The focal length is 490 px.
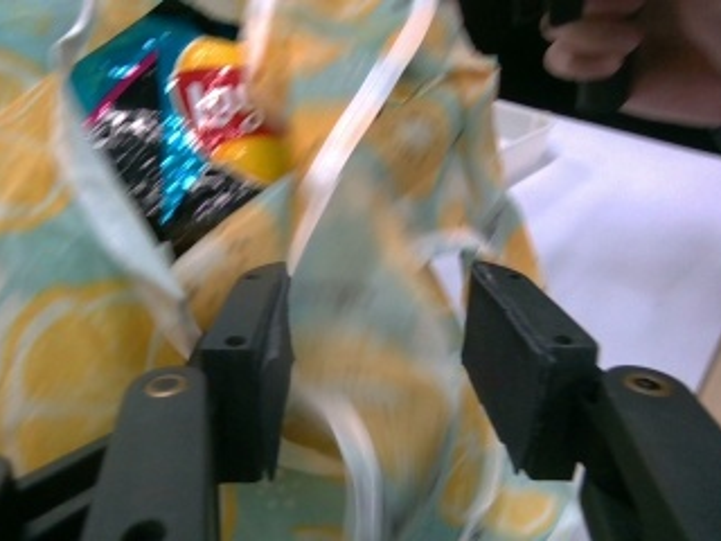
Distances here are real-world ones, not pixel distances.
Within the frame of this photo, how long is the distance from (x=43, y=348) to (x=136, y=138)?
0.163 ft

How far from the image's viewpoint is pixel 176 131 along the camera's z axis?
112 mm

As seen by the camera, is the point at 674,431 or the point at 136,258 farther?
the point at 136,258

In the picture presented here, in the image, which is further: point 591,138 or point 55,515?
point 591,138

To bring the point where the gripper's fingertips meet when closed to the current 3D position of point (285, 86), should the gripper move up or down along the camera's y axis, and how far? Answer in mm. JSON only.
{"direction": "up", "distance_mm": 56}

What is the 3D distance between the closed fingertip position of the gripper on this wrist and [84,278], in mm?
60

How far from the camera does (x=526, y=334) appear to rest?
0.075 m

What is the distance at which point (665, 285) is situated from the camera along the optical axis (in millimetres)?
378

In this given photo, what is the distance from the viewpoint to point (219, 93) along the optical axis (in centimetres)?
11.9

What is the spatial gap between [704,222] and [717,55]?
0.288 metres

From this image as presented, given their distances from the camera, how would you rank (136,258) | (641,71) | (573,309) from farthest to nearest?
(573,309), (641,71), (136,258)

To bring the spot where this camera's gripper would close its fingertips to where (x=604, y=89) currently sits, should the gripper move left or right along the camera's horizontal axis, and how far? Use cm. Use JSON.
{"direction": "right", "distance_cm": 12.1}

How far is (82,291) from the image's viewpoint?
0.287 ft

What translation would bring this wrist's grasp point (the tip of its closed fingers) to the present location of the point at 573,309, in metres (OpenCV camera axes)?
(0.143, 0.019, 0.232)

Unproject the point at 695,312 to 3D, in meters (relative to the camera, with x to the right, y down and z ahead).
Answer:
(0.232, 0.029, 0.353)

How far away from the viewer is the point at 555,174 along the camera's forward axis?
1.757 ft

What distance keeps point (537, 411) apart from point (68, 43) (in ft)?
0.422

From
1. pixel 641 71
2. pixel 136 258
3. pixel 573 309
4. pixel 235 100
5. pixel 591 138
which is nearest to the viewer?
pixel 136 258

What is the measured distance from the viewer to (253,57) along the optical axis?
0.422 ft

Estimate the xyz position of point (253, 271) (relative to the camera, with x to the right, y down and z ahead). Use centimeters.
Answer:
(-2.1, 0.0, 9.3)

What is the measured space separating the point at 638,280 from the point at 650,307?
3.3cm

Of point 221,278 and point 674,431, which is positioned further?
point 221,278

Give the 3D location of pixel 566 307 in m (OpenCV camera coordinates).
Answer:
(0.142, 0.026, 0.346)

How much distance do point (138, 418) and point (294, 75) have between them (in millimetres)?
102

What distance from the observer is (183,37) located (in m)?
0.125

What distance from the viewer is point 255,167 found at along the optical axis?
11.6 cm

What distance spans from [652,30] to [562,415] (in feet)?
0.792
